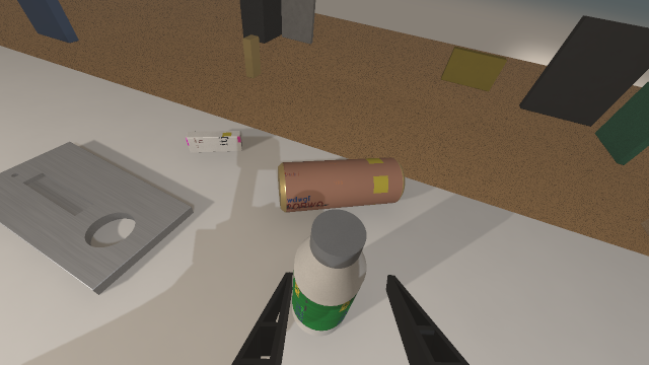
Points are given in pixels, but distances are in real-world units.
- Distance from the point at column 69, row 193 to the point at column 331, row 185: 268 mm
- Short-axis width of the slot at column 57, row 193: 17 mm
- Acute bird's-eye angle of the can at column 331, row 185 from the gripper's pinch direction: 12°
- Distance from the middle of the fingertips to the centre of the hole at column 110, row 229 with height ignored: 210 mm
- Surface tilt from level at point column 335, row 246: 0°
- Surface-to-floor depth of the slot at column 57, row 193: 4 mm
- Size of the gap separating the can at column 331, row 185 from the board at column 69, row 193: 89 mm
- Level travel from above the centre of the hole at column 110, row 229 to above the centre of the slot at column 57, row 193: 80 mm
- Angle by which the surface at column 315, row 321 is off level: 90°
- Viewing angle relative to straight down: 45°
